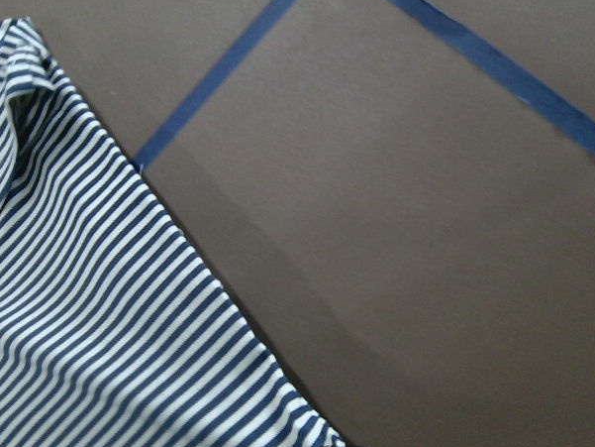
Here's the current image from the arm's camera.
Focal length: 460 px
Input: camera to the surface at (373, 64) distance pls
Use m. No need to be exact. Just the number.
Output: 0.20
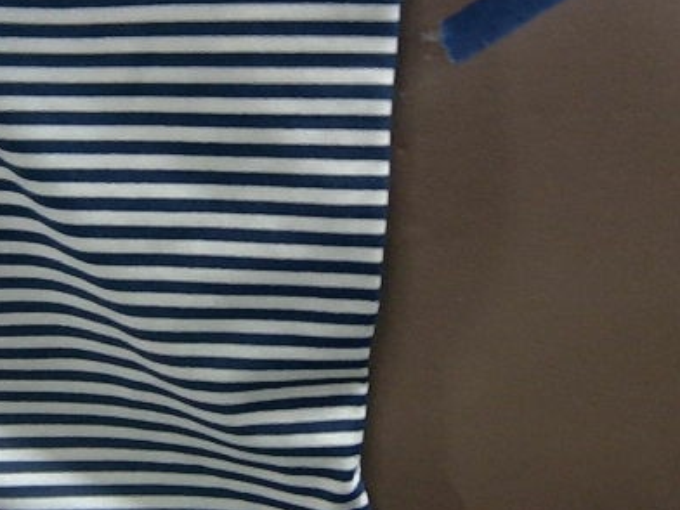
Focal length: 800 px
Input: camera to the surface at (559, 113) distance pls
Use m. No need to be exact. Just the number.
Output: 0.19
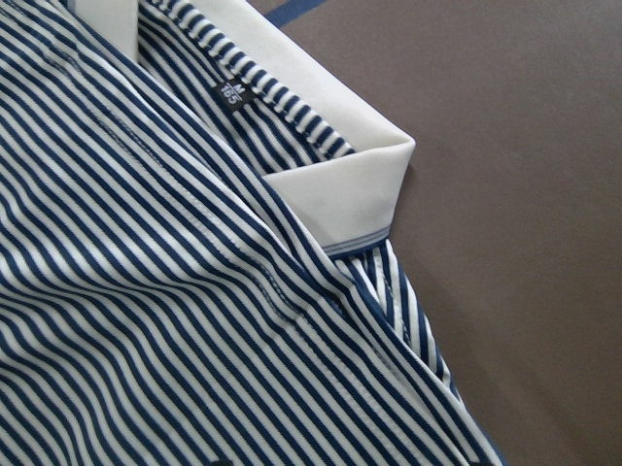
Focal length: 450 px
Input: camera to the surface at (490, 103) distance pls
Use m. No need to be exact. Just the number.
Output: 0.20
